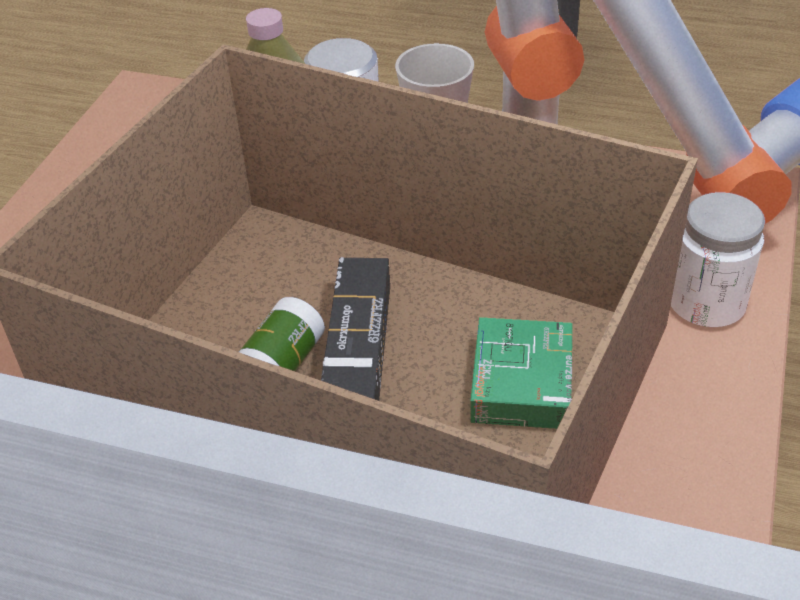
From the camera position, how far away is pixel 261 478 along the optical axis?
0.380m

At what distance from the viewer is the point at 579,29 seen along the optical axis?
256.6 cm

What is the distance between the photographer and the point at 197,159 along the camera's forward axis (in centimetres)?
92.4

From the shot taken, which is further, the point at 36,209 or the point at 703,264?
the point at 36,209

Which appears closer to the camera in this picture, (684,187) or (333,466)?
(333,466)

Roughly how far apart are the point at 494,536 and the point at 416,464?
0.952 feet

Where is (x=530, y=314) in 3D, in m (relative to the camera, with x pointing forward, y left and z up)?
(0.914, -0.108, -0.012)

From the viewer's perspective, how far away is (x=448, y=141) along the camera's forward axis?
87.1 cm

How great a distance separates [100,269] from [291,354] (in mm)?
160

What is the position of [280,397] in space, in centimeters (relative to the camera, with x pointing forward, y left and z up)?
(66.8, 7.2, -5.9)

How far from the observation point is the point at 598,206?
846 millimetres

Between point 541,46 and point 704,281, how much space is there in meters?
0.227

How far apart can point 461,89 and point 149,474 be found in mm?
704

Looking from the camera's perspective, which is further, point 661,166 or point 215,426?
point 661,166

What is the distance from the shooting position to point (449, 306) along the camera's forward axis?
3.032 ft

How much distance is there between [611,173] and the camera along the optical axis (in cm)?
82.0

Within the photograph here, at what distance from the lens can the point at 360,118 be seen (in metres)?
0.897
